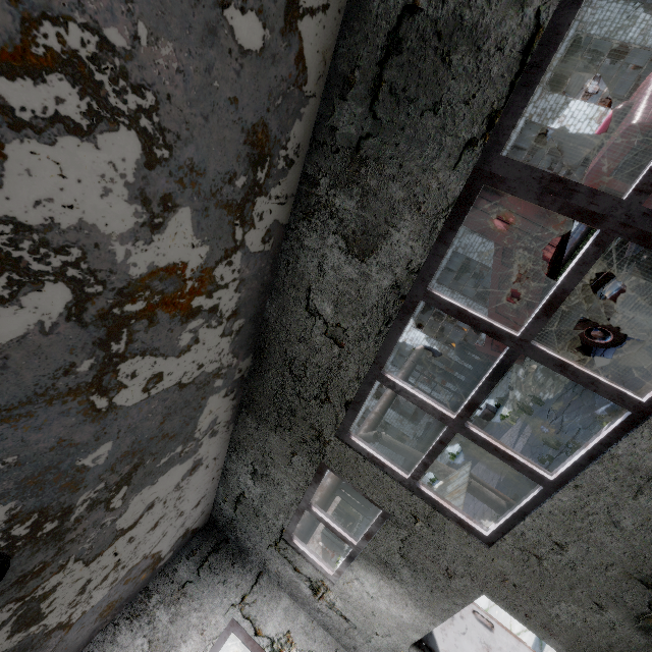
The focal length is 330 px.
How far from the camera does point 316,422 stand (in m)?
5.16

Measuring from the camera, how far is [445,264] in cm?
2589

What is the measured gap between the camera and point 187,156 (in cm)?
258

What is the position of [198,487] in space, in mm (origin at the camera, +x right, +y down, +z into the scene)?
(-2508, 3167, 6395)

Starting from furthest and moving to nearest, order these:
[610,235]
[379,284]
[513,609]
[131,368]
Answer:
1. [513,609]
2. [379,284]
3. [131,368]
4. [610,235]

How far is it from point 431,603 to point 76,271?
21.6 ft

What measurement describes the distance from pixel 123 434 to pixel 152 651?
17.8 feet

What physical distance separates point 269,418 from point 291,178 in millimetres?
3870

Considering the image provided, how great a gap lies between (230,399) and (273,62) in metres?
4.63

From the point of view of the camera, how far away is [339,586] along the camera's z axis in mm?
6285

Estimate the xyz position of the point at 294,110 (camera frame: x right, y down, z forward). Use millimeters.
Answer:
(-315, -2183, 3303)

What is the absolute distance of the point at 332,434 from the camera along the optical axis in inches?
200

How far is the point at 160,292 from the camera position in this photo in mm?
3061

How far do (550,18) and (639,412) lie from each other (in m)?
3.46

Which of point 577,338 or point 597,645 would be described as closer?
point 597,645

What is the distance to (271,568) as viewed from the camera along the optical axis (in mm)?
7363

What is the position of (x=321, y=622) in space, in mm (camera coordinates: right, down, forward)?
(-99, 6426, 7055)

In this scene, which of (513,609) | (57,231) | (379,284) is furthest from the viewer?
(513,609)

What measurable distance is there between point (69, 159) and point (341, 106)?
2.64 meters

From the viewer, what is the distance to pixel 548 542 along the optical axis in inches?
153

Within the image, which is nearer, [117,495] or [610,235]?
[610,235]

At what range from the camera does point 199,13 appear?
6.97ft

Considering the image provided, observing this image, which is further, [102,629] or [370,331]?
[102,629]
